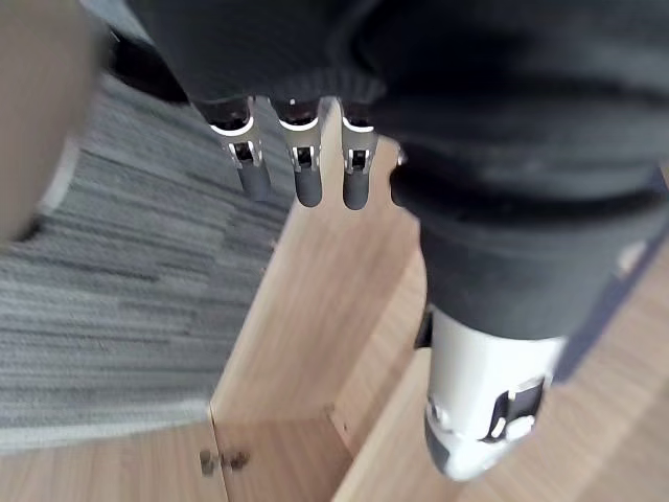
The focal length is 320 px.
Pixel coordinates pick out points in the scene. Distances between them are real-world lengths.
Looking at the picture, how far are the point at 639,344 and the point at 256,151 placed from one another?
0.61 meters

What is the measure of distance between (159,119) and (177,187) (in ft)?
0.37

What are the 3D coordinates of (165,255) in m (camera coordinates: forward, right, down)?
(0.614, -0.343, -0.007)

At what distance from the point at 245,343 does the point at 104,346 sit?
10.55 inches

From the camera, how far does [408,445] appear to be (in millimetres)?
416

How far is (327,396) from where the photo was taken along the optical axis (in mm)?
911

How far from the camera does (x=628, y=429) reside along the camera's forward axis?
1.526 feet

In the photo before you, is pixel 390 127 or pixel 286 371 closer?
pixel 390 127

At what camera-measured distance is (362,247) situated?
0.75 m

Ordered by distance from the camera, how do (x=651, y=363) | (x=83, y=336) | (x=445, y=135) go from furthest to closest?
(x=83, y=336) > (x=651, y=363) > (x=445, y=135)

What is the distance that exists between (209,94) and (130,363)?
2.507 ft

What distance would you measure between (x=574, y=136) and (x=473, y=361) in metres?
0.04

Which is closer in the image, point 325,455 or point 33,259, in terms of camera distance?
point 33,259

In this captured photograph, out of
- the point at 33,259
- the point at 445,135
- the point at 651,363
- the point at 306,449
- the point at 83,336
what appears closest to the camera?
the point at 445,135

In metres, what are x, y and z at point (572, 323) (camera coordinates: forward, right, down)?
(0.054, 0.038, 0.011)

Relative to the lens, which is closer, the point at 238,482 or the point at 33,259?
the point at 33,259

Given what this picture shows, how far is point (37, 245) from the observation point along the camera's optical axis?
51.0 centimetres

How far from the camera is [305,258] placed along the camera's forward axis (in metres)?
0.70

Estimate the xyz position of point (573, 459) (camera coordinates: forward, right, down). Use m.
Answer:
(0.506, 0.367, 0.320)

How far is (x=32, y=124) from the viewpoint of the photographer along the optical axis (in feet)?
0.59

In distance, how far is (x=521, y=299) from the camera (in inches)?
1.92

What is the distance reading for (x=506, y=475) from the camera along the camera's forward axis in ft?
1.87

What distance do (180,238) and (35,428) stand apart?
47.4cm
